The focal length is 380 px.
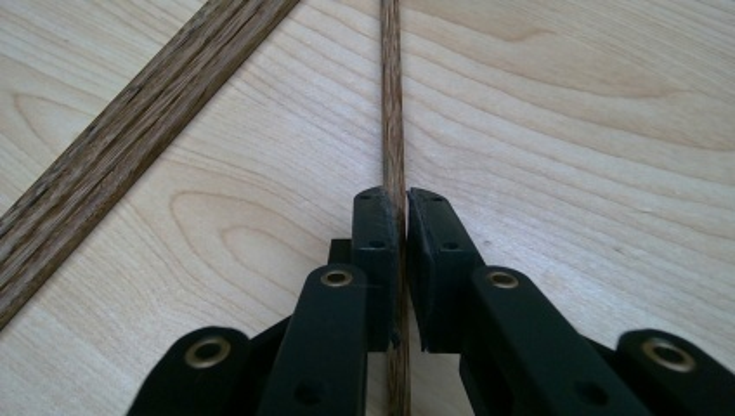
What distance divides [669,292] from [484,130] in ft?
0.244

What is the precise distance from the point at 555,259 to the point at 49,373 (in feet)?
0.492

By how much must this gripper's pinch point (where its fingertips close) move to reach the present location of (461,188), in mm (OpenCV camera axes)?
(22, -13, 11)

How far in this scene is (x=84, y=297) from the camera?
0.112 meters

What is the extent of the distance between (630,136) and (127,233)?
0.171 meters

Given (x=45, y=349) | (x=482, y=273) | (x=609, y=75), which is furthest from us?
(x=609, y=75)

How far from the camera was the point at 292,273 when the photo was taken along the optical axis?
114 mm

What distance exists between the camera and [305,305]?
64 millimetres

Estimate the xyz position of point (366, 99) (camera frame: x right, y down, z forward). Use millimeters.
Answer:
(0, -39, 135)

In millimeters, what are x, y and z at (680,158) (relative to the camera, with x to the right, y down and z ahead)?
(107, -17, 127)

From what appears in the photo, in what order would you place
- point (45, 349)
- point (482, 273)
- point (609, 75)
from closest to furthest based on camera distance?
point (482, 273) < point (45, 349) < point (609, 75)

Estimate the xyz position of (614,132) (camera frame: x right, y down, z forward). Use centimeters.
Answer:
(8.7, -2.6, 13.1)

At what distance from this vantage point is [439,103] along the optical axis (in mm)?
135

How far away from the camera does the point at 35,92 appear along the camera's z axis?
0.450 feet

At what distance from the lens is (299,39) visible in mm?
145

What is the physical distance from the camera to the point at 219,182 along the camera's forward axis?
12.4 cm

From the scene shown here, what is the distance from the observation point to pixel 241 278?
0.372 feet

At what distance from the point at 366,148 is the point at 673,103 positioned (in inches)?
4.43

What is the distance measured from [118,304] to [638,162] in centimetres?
17.2

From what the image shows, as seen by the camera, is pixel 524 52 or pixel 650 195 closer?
pixel 650 195

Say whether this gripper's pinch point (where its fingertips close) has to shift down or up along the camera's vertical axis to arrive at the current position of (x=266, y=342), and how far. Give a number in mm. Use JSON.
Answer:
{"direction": "down", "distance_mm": 17}

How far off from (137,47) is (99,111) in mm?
30

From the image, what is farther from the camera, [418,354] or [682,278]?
[682,278]

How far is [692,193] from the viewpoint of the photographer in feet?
0.403

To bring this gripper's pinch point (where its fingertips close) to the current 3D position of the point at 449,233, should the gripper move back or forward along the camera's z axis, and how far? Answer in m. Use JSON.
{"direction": "back", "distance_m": 0.032}

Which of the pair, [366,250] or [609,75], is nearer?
[366,250]

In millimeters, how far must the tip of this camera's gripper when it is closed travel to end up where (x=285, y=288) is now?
38
